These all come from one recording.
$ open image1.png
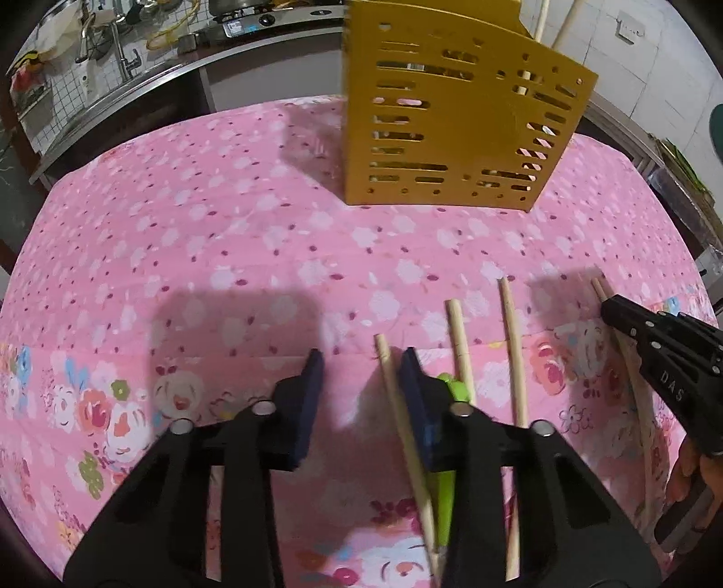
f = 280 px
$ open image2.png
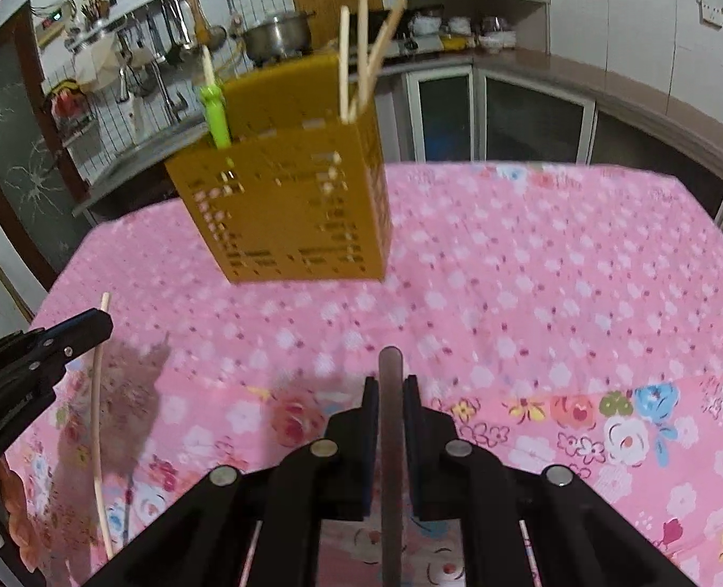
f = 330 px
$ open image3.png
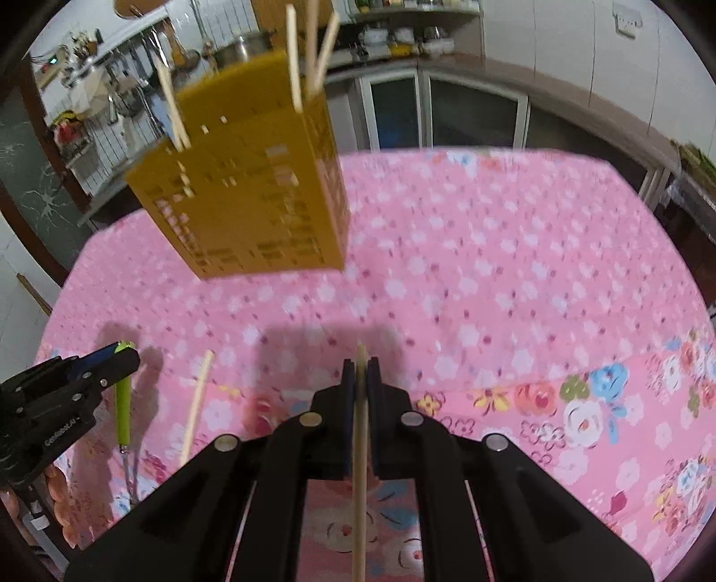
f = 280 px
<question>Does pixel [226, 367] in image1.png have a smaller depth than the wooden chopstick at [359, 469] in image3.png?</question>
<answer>nope</answer>
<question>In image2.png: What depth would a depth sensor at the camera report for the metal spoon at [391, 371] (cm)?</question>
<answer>approximately 12.1 cm</answer>
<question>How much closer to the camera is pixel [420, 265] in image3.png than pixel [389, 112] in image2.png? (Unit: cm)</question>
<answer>90.2 cm</answer>
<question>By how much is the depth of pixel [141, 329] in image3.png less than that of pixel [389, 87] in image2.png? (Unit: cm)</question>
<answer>82.0 cm</answer>
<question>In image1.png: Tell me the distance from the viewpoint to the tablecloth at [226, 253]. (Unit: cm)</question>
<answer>approximately 15.4 cm</answer>
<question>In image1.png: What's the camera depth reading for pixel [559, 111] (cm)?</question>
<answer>approximately 11.2 cm</answer>
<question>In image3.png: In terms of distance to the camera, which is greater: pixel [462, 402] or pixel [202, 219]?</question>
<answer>pixel [202, 219]</answer>
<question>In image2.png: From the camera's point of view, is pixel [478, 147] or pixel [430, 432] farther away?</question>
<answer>pixel [478, 147]</answer>
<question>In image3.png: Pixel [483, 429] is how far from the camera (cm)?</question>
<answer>approximately 13.4 cm</answer>
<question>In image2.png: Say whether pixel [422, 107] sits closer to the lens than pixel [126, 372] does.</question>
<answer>nope</answer>
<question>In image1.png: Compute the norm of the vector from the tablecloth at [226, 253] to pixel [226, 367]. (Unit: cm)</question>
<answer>approximately 6.9 cm</answer>
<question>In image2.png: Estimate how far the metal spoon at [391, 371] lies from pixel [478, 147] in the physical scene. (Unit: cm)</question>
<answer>approximately 140.9 cm</answer>
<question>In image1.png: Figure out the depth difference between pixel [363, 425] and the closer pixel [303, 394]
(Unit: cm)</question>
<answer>approximately 2.9 cm</answer>
